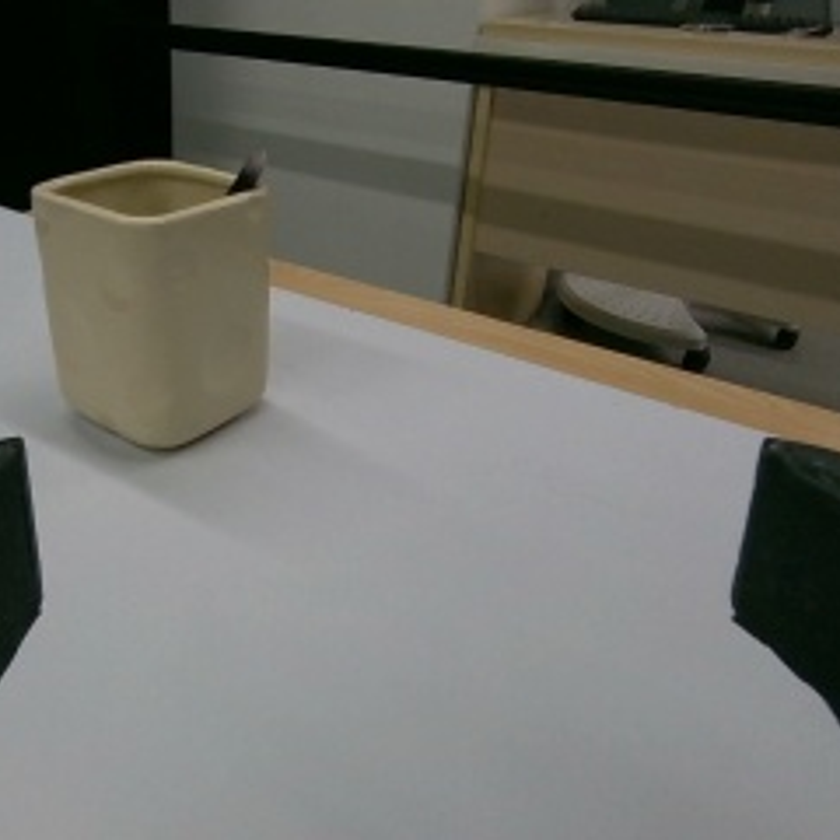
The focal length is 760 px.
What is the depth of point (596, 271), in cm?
142.7
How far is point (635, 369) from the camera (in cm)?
47.4
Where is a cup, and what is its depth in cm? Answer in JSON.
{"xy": [152, 239], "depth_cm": 28.3}
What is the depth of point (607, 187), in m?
1.347
